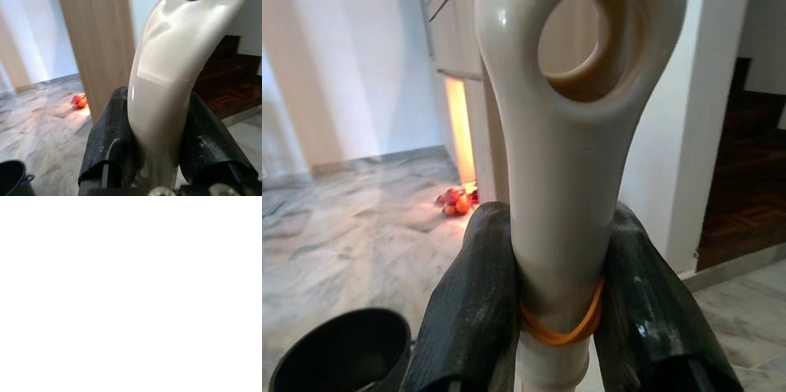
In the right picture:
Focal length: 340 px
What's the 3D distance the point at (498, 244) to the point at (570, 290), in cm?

I'd say 1.7 centimeters.

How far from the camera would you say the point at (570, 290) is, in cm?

Roughly 6.7 centimeters from the viewpoint.

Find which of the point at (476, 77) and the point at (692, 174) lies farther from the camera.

The point at (476, 77), it's more distant.

